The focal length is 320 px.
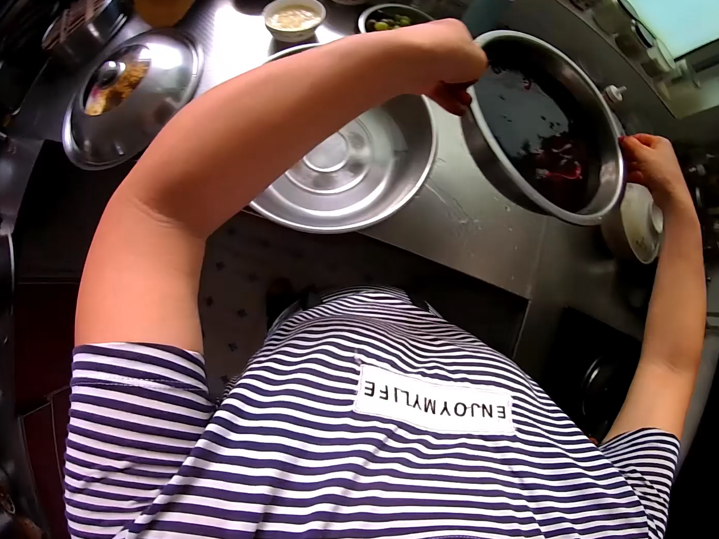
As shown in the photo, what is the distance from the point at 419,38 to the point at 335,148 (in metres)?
0.35

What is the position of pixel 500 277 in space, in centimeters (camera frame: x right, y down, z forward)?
(25.8, 1.3, 54.2)

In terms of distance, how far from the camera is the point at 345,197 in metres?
0.47

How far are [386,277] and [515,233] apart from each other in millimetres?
777

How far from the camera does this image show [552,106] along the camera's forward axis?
30.9cm

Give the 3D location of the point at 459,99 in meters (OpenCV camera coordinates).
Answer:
(0.082, -0.143, 0.227)

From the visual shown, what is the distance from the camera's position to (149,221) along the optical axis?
0.13 m

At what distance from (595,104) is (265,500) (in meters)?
0.52

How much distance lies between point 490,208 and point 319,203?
1.010ft

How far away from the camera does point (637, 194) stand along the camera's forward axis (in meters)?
0.49

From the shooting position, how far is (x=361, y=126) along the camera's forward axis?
502 mm

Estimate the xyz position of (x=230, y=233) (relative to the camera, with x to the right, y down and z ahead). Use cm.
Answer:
(-55.1, -15.8, 127.4)

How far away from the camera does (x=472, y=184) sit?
1.759 ft

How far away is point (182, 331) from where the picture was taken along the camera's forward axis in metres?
0.14

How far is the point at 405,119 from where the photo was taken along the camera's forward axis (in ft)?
1.67

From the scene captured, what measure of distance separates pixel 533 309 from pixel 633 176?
0.34 metres

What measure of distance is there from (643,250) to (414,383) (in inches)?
26.11

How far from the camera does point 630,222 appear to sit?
1.595 ft
